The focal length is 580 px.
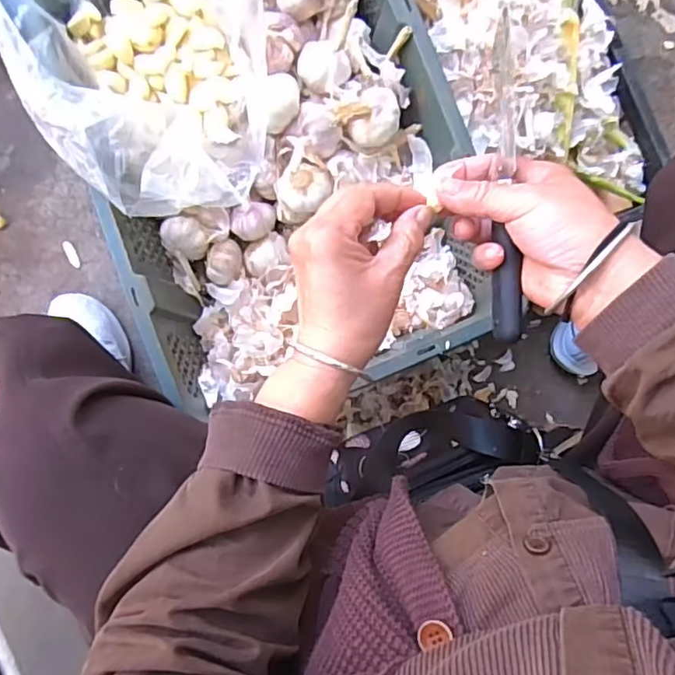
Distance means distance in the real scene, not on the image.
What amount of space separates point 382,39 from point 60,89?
0.319 metres

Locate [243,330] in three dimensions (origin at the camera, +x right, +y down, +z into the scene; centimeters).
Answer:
(-9.4, -0.3, 59.5)

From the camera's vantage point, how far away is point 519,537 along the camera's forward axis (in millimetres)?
303

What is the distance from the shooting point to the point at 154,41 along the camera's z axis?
1.983 ft

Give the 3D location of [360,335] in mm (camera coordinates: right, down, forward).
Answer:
(14, 1, 337)

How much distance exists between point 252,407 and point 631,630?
216 millimetres

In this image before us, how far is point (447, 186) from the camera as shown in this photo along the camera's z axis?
13.94 inches

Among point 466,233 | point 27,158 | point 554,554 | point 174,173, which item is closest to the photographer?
point 554,554

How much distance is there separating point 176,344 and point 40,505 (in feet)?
0.861

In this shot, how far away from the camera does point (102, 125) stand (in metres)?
0.517

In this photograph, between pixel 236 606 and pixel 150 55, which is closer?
pixel 236 606

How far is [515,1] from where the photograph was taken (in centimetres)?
64.7

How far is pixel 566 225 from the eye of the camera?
323 millimetres

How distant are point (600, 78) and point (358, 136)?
30.8 cm

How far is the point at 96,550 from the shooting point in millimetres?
343

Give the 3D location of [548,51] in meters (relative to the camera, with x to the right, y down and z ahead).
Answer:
(0.231, -0.306, 0.661)

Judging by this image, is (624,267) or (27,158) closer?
(624,267)

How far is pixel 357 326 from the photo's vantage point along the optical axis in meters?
0.335

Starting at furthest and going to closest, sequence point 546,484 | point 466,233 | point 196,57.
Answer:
point 196,57 > point 466,233 > point 546,484

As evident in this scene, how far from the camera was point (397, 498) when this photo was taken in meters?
0.347

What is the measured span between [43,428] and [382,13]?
510 millimetres

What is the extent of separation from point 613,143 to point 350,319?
581 millimetres

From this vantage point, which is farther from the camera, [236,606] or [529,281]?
[529,281]
